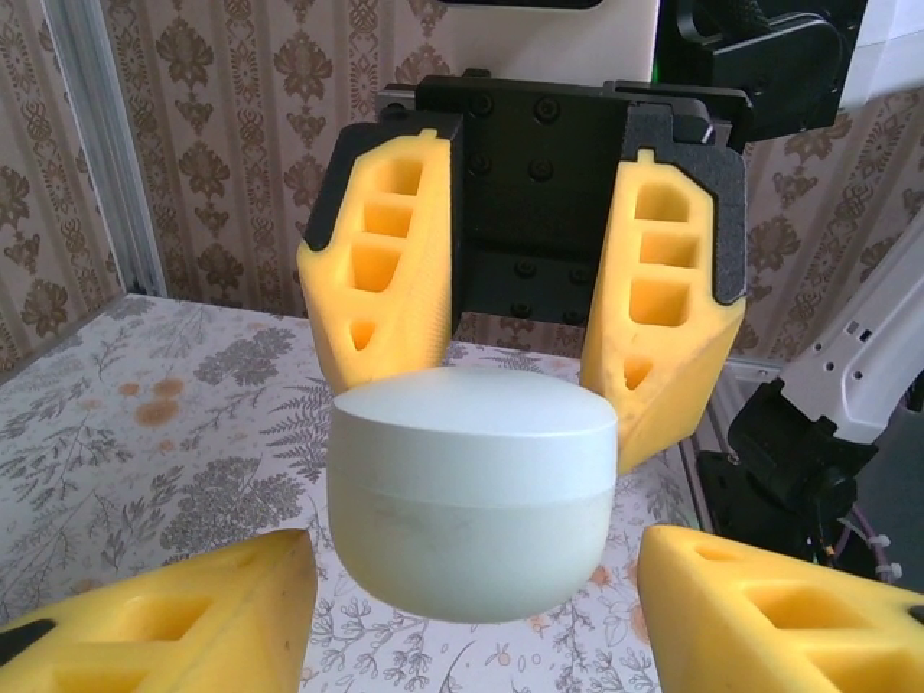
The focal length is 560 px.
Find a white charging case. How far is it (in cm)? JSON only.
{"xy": [472, 475], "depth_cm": 6.0}
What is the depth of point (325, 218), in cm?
11.5
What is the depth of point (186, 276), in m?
0.807
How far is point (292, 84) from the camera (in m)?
0.641
